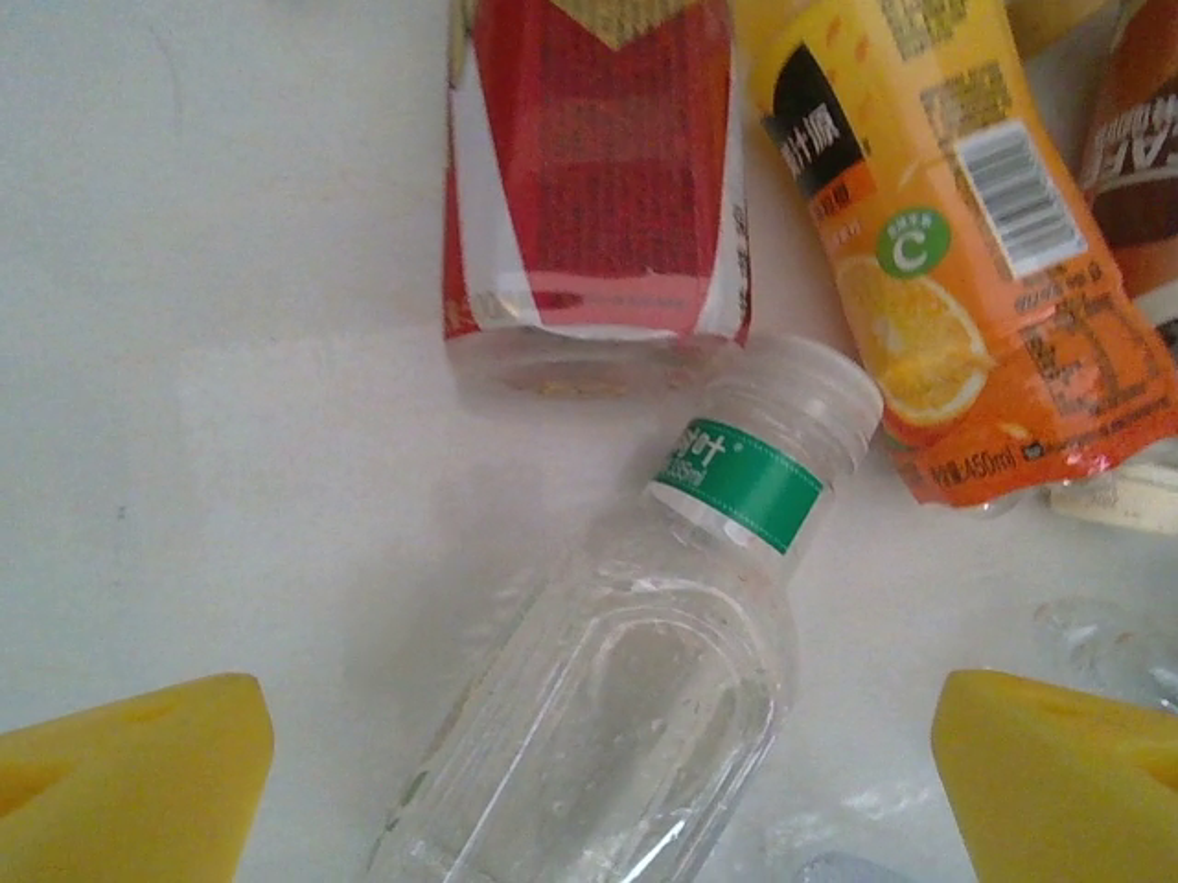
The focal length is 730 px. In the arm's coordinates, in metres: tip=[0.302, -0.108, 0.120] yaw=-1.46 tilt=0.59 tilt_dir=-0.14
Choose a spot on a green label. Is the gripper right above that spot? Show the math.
Green label: pixel (722, 468)
Going straight down, the gripper lands at: (556, 638)
Offset right in the picture: about 0.037 m
Offset up in the picture: about 0.036 m
Picture right, in the arm's axes = (cos(yaw), sin(yaw)) = (cos(-1.46), sin(-1.46)) = (0.111, -0.994)
Picture up, in the arm's axes = (-sin(yaw), cos(yaw)) = (0.994, 0.111)
Move = offset right * picture right + offset up * picture up = 0.037 * (0.111, -0.994) + 0.036 * (0.994, 0.111) = (0.040, -0.033) m
New position = tip + move = (0.302, -0.108) + (0.040, -0.033) = (0.342, -0.141) m
Distance to move = sqrt(0.040^2 + (-0.033)^2) = 0.052 m
Lined up (within 0.02 m)? 0.052 >= 0.02, so no
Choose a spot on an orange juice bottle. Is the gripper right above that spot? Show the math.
Orange juice bottle: pixel (1020, 372)
Going straight down, the gripper lands at: (556, 638)
Offset right in the picture: about 0.100 m
Offset up in the picture: about 0.055 m
Picture right, in the arm's axes = (cos(yaw), sin(yaw)) = (cos(-1.46), sin(-1.46)) = (0.111, -0.994)
Picture up, in the arm's axes = (-sin(yaw), cos(yaw)) = (0.994, 0.111)
Move = offset right * picture right + offset up * picture up = 0.100 * (0.111, -0.994) + 0.055 * (0.994, 0.111) = (0.066, -0.093) m
New position = tip + move = (0.302, -0.108) + (0.066, -0.093) = (0.368, -0.201) m
Distance to move = sqrt(0.066^2 + (-0.093)^2) = 0.114 m
Lined up (within 0.02 m)? 0.114 >= 0.02, so no
